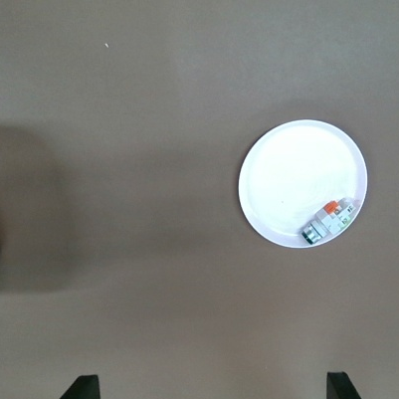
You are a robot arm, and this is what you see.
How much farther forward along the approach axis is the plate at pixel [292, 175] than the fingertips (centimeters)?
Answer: 40.9 cm
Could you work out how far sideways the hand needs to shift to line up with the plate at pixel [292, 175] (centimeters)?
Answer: 9.1 cm right
